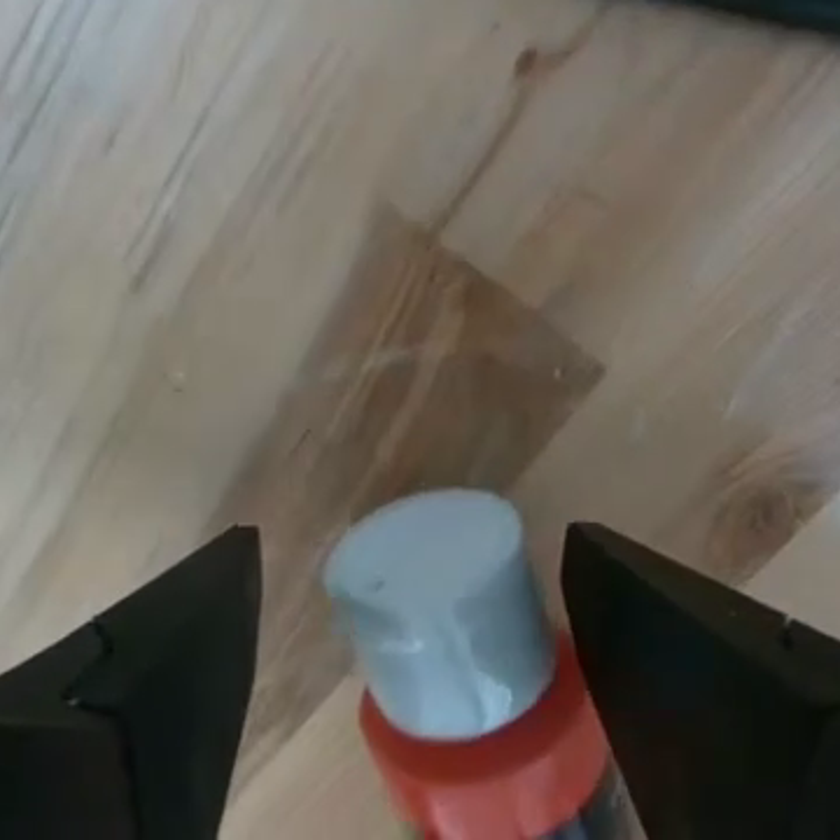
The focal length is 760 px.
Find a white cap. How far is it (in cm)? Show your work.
Pixel: (430, 584)
Edges: (402, 499), (492, 732)
Apparent span = sqrt((492 - 402)**2 + (732 - 499)**2) = 250 px
Physical span ~ 3.3 cm
Distance from the camera = focal length * physical span / apparent span = 760 * 3.3 / 250 = 10.0 cm
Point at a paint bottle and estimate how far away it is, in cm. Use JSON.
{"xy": [481, 731], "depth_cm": 9.6}
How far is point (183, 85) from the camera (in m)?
0.089
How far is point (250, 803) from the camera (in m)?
0.135
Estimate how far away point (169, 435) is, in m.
0.107
